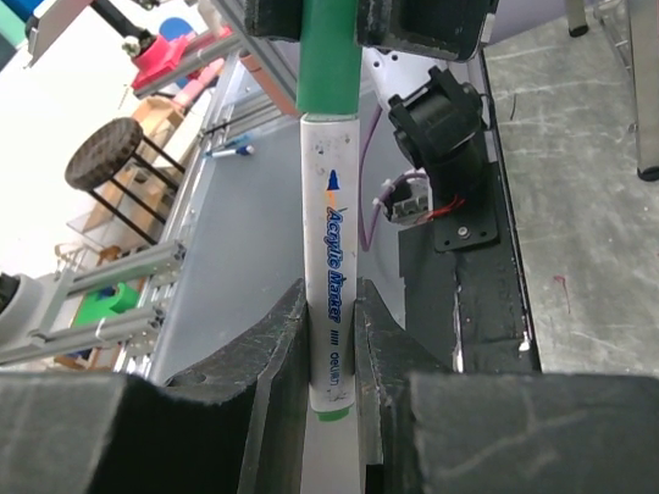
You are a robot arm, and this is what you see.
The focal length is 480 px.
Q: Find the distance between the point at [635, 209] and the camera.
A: About 43.5 cm
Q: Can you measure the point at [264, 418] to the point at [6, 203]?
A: About 265.3 cm
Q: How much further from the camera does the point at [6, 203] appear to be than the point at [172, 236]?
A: About 141.5 cm
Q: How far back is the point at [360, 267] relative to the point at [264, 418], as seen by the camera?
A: About 50.6 cm
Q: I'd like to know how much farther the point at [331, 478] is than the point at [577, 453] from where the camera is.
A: About 41.8 cm
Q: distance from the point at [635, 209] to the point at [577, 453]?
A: About 48.9 cm
